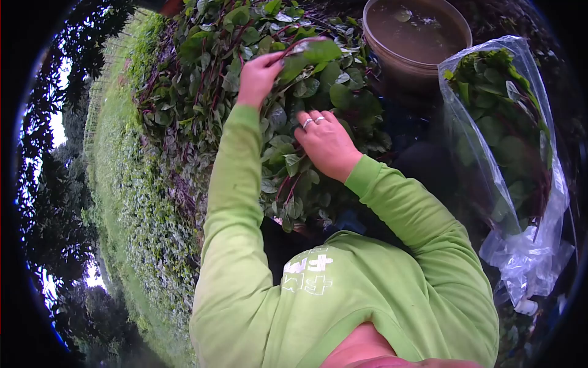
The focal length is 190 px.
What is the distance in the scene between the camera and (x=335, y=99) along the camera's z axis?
431 millimetres

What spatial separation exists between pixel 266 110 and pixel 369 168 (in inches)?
13.23

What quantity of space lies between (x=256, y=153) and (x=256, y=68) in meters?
0.166

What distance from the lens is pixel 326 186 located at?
65.6 cm

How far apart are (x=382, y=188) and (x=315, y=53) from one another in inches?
12.31

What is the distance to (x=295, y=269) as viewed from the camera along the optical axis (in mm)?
283

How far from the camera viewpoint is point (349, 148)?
1.054 feet

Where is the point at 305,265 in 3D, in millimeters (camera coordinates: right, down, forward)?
(1, 132, 277)

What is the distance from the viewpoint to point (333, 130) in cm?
32.5

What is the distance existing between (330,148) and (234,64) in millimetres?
369

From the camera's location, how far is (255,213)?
349 millimetres

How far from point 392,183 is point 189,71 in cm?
75.6

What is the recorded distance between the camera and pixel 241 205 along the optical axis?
32.0 centimetres

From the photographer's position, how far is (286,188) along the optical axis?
0.423 m

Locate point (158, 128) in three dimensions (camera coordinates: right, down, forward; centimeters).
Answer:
(-72.5, -26.6, 69.8)

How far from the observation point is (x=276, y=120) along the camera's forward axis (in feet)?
1.597

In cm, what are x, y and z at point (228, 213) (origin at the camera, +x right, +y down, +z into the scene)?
(-13.0, 5.5, 30.1)
